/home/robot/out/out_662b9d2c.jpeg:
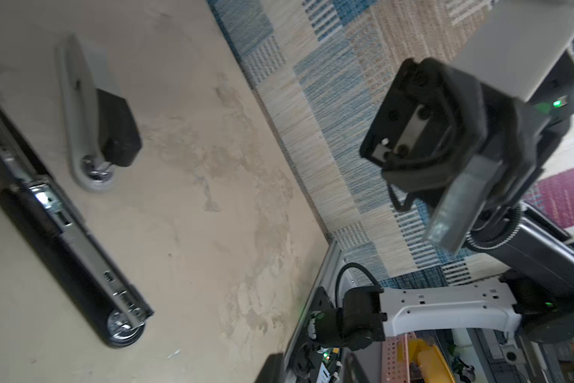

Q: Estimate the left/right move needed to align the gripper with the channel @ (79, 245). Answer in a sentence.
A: For the fingers to line up with the channel @ (79, 245), the hand should shift 191mm to the left.
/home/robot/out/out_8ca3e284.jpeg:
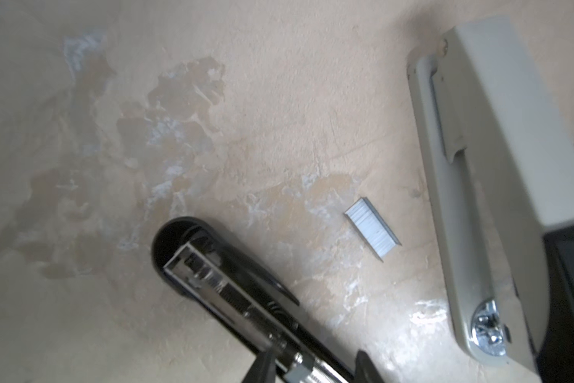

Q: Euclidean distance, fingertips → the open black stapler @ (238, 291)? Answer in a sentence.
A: Measured from the fingertips, the open black stapler @ (238, 291) is 43mm away.
